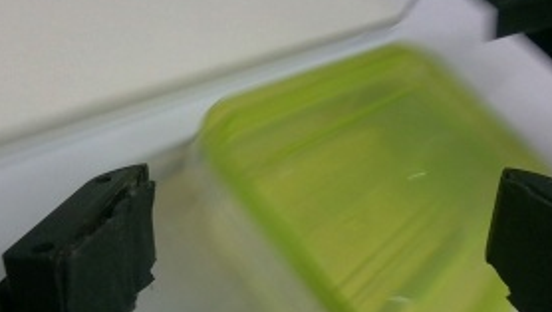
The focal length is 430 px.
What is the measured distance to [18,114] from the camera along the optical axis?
0.14 meters

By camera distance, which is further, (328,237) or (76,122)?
(328,237)

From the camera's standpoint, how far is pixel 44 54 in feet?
0.53

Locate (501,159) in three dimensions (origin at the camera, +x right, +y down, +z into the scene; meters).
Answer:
(0.149, 0.003, 0.282)

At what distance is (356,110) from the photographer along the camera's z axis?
0.25 meters

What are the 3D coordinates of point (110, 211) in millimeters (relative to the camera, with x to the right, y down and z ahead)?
(-31, 10, 80)

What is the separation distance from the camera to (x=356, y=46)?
11.41 inches

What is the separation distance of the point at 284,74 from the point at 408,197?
0.306 ft

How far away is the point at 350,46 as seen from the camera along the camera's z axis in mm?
286

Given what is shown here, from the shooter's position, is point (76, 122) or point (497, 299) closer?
point (76, 122)

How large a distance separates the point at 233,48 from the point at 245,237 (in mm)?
95

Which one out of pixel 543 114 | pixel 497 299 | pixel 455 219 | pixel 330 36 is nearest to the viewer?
pixel 497 299

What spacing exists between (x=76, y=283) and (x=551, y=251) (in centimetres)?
8.0

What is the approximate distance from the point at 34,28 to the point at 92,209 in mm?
122

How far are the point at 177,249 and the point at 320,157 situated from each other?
0.290ft

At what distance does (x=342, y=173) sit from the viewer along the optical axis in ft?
0.70

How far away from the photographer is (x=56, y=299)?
65 mm

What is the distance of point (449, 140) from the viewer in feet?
0.89

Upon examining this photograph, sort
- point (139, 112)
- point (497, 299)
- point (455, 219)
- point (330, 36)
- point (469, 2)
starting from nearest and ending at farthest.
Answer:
point (139, 112)
point (497, 299)
point (455, 219)
point (330, 36)
point (469, 2)

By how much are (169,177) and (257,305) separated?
0.06m

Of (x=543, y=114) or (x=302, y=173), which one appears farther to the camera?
(x=543, y=114)

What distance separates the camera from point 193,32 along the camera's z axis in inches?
8.10

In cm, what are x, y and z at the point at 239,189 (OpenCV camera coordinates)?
(-1.5, 1.4, 17.3)
